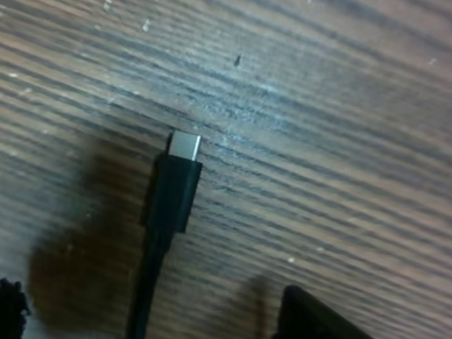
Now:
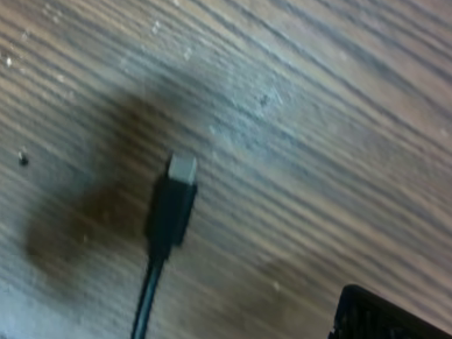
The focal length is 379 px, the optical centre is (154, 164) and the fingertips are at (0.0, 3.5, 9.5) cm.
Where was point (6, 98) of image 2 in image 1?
out of view
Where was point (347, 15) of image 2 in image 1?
out of view
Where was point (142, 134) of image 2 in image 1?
[113, 119]
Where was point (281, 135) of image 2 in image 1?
[262, 94]
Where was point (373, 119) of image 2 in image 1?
[356, 60]
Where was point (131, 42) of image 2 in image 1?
[83, 23]
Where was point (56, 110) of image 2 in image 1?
[14, 109]
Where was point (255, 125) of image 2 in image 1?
[232, 88]
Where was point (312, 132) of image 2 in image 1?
[294, 84]
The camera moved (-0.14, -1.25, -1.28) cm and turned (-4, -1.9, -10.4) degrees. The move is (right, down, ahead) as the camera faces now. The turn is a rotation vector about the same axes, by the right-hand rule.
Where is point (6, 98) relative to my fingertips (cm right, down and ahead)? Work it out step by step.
Match in image 1: out of view, so can't triangulate
Depth by eye ~ 12.1 cm
Right of the camera = (x - centre x) * depth / focal length = (6 - 154) * 12.1 / 379 = -4.7 cm
Down from the camera = (y - centre y) * depth / focal length = (98 - 164) * 12.1 / 379 = -2.1 cm
Offset = (right, down, depth) - fingertips = (-4.7, -2.1, 12.1) - (0.0, 3.5, 9.5) = (-4.7, -5.6, 2.6) cm
Is that point where the fingertips would close? no
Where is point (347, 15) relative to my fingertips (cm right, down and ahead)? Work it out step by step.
Match in image 1: out of view, so can't triangulate
Depth by eye ~ 11.9 cm
Right of the camera = (x - centre x) * depth / focal length = (347 - 154) * 11.9 / 379 = 6.1 cm
Down from the camera = (y - centre y) * depth / focal length = (15 - 164) * 11.9 / 379 = -4.7 cm
Offset = (right, down, depth) - fingertips = (6.1, -4.7, 11.9) - (0.0, 3.5, 9.5) = (6.1, -8.2, 2.4) cm
Is that point where the fingertips would close? no
